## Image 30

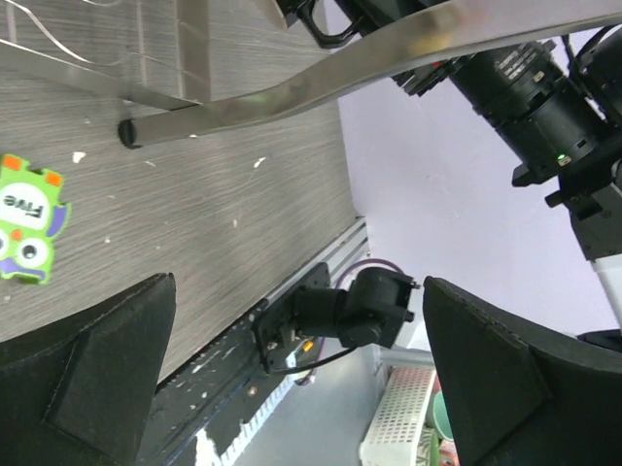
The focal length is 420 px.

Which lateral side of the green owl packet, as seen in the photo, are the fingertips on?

Right

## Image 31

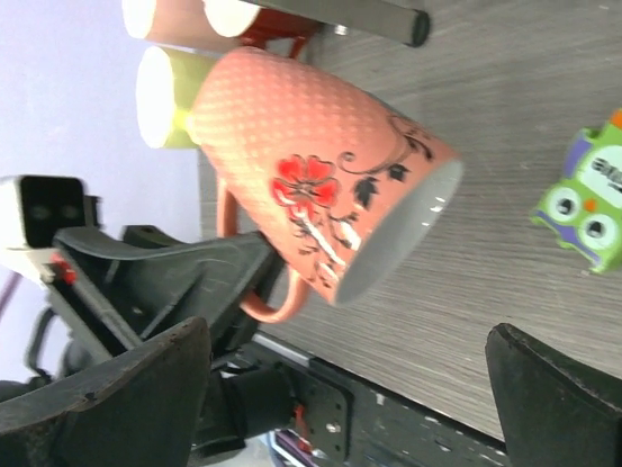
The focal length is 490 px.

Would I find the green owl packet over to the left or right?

Right

